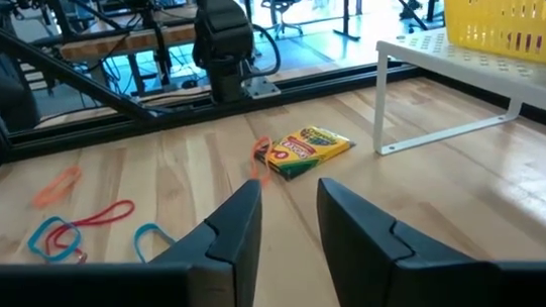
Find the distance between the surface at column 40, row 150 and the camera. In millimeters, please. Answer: Approx. 481 millimeters
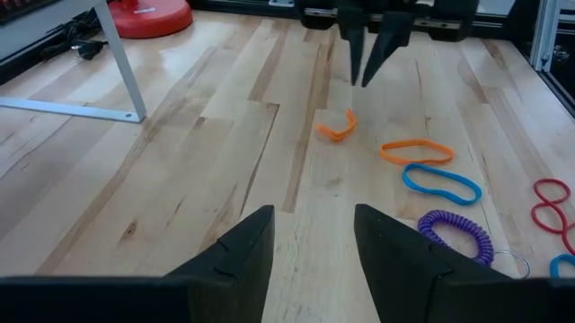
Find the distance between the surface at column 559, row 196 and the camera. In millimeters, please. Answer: Approx. 272 millimeters
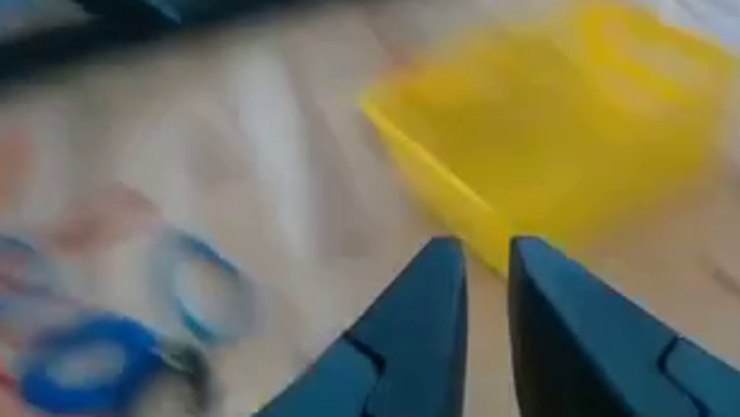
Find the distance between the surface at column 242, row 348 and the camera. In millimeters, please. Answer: Approx. 341 millimeters
